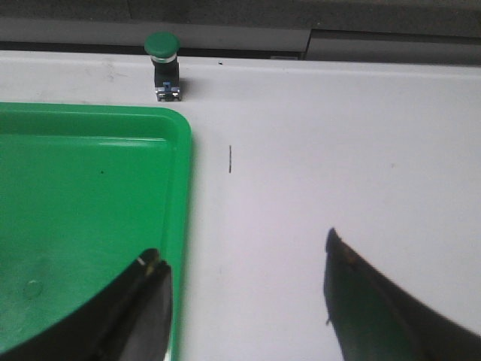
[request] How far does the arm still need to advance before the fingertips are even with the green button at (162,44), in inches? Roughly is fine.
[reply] 13 in
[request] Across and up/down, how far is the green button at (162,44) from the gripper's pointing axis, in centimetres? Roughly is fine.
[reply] 9 cm left; 6 cm up
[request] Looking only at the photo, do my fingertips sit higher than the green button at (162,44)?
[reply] no
